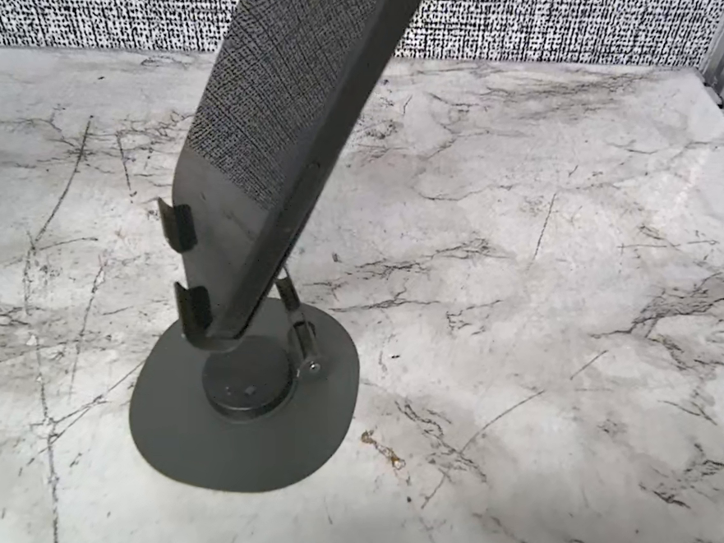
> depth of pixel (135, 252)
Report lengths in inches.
10.2
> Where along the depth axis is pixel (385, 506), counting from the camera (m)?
0.178
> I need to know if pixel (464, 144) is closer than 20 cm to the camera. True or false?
false
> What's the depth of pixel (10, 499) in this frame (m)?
0.180
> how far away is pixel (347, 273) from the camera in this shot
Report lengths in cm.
25.2
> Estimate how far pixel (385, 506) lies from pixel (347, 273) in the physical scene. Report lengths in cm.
10.4
